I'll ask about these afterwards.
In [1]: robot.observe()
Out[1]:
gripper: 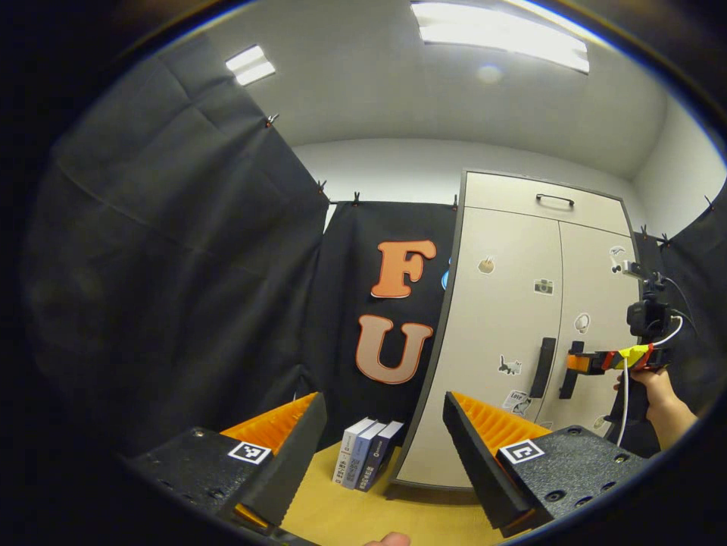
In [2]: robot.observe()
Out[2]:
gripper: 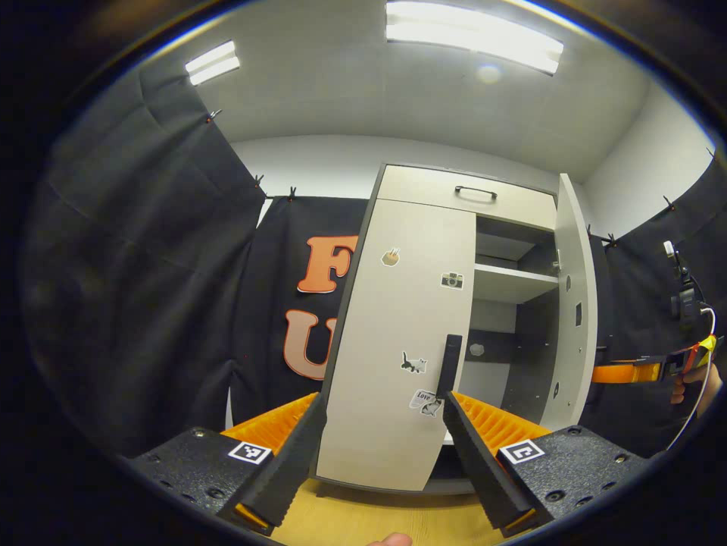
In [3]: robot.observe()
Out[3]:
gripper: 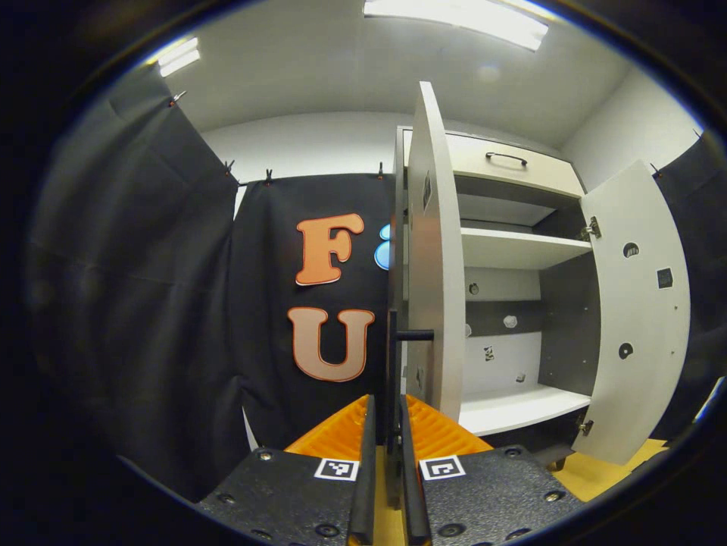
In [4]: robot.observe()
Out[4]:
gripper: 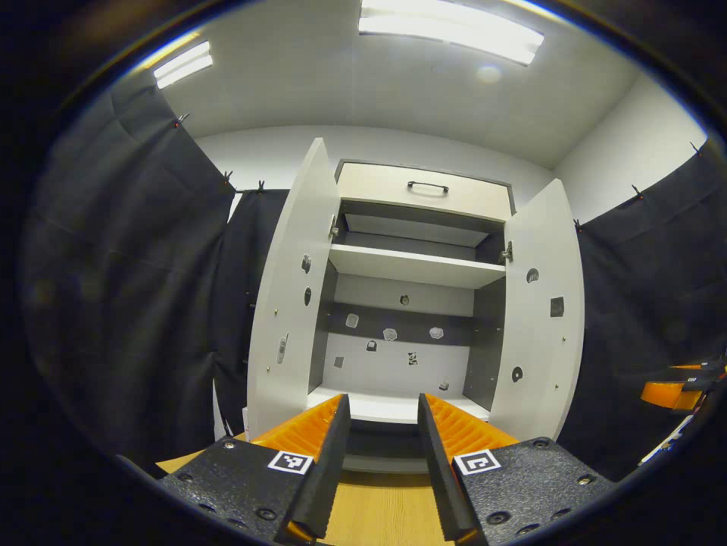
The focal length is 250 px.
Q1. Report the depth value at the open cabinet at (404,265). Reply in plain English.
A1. Roughly 64.6 cm.

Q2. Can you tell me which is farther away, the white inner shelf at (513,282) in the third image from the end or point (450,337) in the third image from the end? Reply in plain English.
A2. The white inner shelf at (513,282) in the third image from the end is further away.

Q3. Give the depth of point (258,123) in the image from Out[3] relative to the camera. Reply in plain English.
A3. Its depth is about 170.3 cm.

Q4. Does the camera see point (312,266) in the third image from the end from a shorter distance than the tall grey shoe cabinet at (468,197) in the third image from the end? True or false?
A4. False.

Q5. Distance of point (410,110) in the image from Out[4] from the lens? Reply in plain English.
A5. Depth: 162.3 cm.

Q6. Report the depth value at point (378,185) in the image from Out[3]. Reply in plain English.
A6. 102.9 cm.

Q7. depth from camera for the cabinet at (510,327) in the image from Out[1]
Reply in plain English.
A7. It's 42.9 cm away.

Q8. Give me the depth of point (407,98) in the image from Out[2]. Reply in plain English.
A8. Maybe 145.1 cm.

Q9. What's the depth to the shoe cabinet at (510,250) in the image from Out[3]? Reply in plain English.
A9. That's 49.2 cm.

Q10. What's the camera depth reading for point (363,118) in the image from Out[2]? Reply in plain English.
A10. Depth: 178.6 cm.

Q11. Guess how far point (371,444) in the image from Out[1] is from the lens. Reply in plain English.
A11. Depth: 46.6 cm.

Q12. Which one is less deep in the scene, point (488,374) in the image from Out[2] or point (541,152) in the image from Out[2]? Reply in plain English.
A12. Going with point (488,374) in the image from Out[2].

